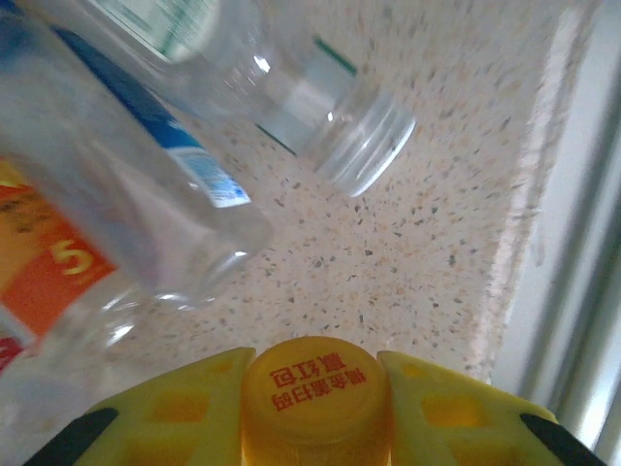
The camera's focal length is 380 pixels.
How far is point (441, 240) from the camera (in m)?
0.169
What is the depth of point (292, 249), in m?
0.182
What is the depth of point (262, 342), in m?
0.195
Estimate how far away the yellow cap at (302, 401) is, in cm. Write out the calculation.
Actual size ≈ 2.7 cm
Edge pixels: (243, 401), (387, 401)
Size in the image = 387 - 243 = 144 px
Depth = focal length * actual size / size in the image = 380 * 2.7 / 144 = 7.1 cm
